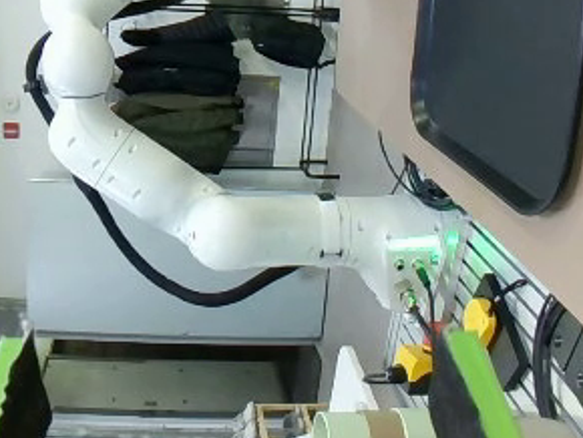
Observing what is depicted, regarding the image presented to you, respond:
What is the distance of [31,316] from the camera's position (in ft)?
14.371

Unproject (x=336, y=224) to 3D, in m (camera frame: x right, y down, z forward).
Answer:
(0.066, 0.008, 1.064)

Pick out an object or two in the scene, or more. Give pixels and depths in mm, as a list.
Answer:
- tray (507, 39): 610 mm

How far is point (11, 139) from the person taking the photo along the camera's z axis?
4253mm

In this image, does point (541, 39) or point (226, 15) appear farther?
point (226, 15)

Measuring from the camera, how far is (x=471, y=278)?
1.005 meters

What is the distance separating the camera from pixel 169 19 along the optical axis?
163.09 inches

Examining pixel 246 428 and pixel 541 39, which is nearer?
pixel 541 39

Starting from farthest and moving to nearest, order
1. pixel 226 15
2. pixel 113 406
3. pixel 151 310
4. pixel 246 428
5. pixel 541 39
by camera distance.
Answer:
pixel 113 406 > pixel 151 310 > pixel 226 15 > pixel 246 428 > pixel 541 39

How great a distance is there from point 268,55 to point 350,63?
10.280 feet

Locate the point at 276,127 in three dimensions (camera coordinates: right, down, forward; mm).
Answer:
(-91, -568, 4525)

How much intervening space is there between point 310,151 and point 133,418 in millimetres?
2375

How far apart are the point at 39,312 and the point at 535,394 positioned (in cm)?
403.7

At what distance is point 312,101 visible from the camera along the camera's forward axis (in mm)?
4508

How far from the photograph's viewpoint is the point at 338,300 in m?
4.346

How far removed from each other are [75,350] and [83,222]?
1780mm

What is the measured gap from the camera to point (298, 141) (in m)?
4.576

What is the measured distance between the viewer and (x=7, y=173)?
14.173 ft
